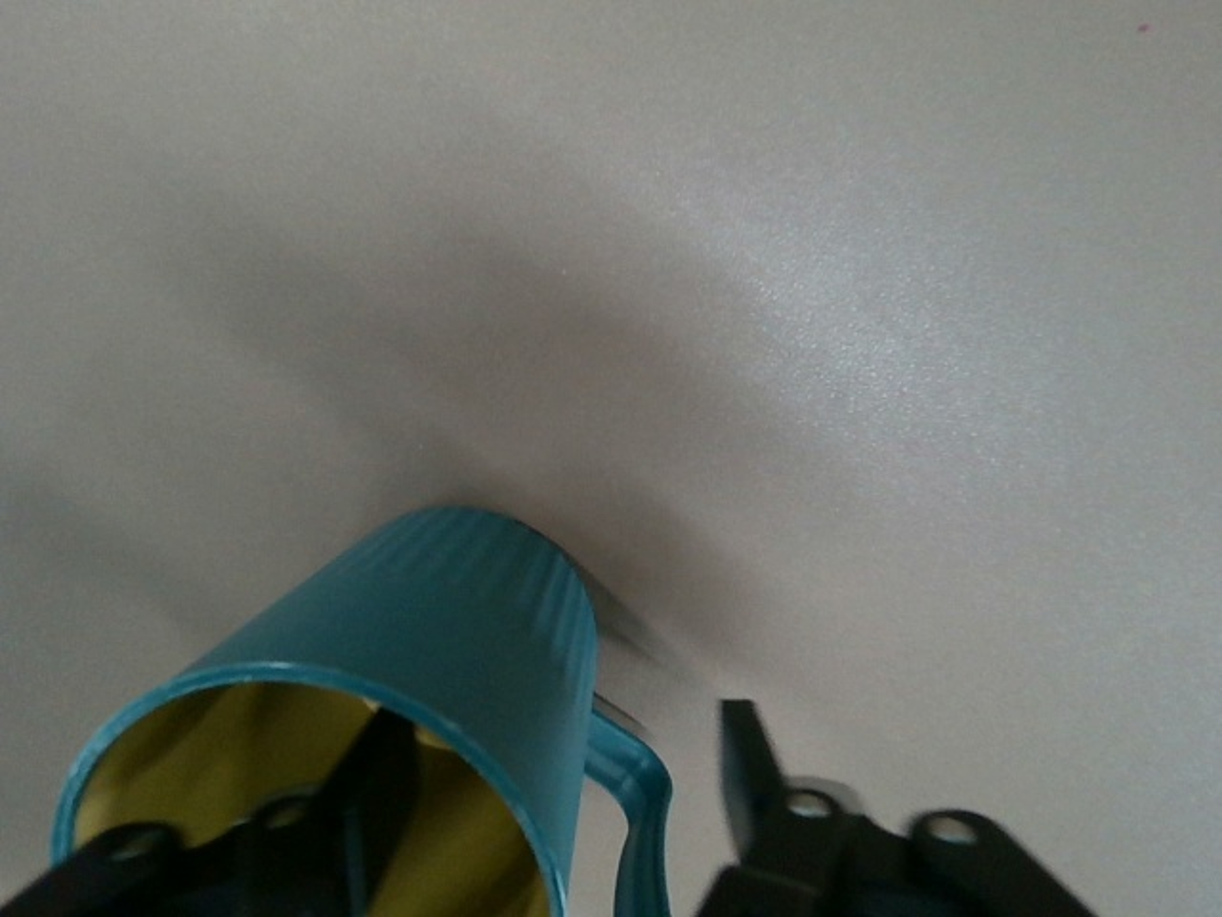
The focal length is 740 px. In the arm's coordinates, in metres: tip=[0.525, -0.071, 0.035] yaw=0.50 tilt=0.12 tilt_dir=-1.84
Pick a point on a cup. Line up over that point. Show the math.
Cup: at (411, 709)
Where the gripper would land: (573, 705)
Offset right in the image ≈ -0.014 m
Offset up in the image ≈ 0.035 m
Image right, in the arm's axes = (cos(yaw), sin(yaw)) = (cos(0.50), sin(0.50)) = (0.878, 0.479)
Image up, in the arm's axes = (-sin(yaw), cos(yaw)) = (-0.479, 0.878)
Move = offset right × image right + offset up × image up = -0.014 × (0.878, 0.479) + 0.035 × (-0.479, 0.878) = (-0.029, 0.024) m
New position = tip + move = (0.525, -0.071) + (-0.029, 0.024) = (0.496, -0.047) m
Length of the move = √((-0.029)² + 0.024²) = 0.038 m
Lined up already (within 0.02 m)? 0.038 ≥ 0.02, so no
